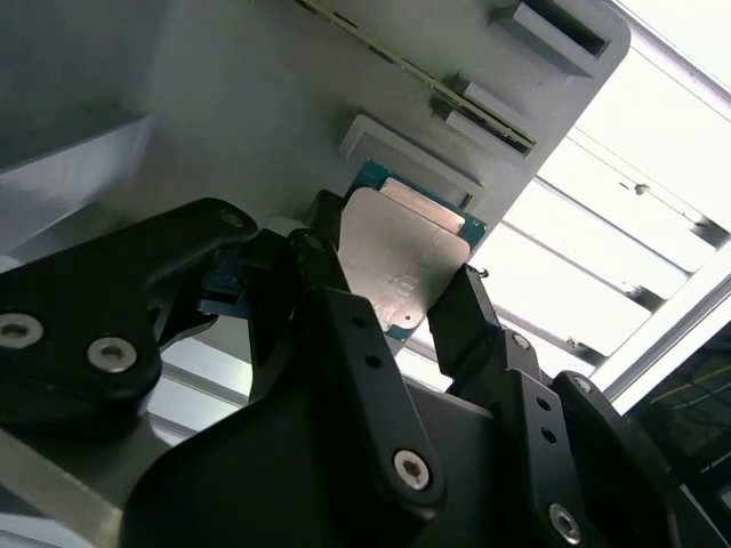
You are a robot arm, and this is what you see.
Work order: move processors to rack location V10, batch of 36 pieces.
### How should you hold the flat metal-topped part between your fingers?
Gently, by its edges

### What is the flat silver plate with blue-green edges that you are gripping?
It looks like a computer processor with a metal lid.

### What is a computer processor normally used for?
Running a computer's instructions

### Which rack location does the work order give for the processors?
The work order gives rack location V10.

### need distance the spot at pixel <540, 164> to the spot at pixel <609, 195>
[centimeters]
3.9 centimetres

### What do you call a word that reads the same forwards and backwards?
It is called a palindrome.

